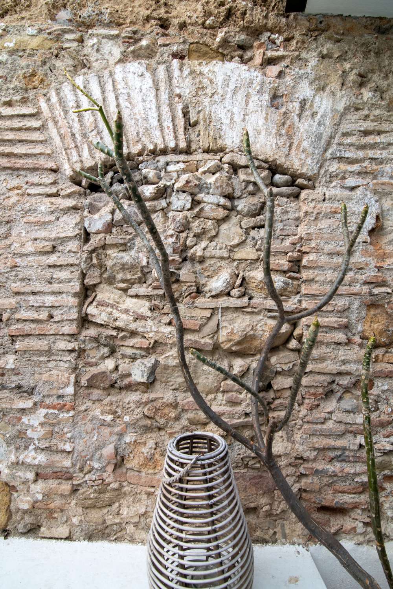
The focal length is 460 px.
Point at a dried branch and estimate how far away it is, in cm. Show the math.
Location: (294, 383)
Edge pixels: (267, 452), (318, 321)
Apparent size = sqrt((318 - 267)**2 + (452 - 321)**2) = 141 px
Real size ~ 45.5 cm
Depth = focal length * real size / apparent size = 460 * 45.5 / 141 = 148.4 cm
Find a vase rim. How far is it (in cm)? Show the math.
Location: (198, 438)
Edge pixels: (168, 446), (226, 445)
Apparent size = sqrt((226 - 168)**2 + (446 - 445)**2) = 58 px
Real size ~ 22.7 cm
Depth = focal length * real size / apparent size = 460 * 22.7 / 58 = 180.0 cm
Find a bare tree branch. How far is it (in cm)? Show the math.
Location: (232, 379)
Edge pixels: (191, 347), (268, 409)
Apparent size = sqrt((268 - 191)**2 + (409 - 347)**2) = 99 px
Real size ~ 31.6 cm
Depth = focal length * real size / apparent size = 460 * 31.6 / 99 = 146.8 cm
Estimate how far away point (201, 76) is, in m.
2.274
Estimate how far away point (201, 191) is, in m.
2.245
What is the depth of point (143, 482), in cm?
212.3
